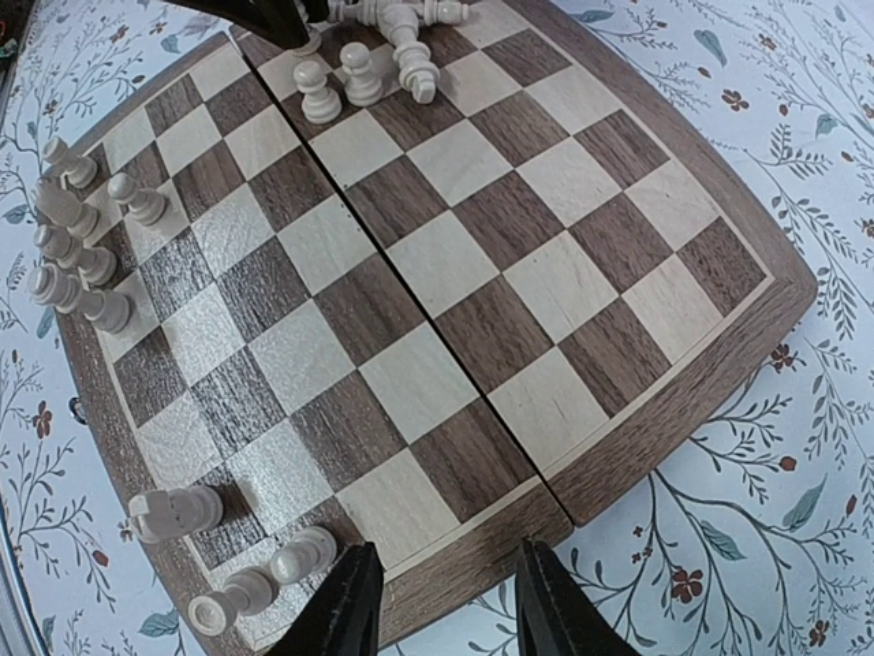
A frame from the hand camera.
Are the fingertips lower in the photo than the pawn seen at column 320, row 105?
yes
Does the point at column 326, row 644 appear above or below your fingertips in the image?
below
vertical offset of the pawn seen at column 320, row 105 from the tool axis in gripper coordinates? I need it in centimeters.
9 up
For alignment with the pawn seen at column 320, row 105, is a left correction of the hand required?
yes
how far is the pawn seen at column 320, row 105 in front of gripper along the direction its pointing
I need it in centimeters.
13
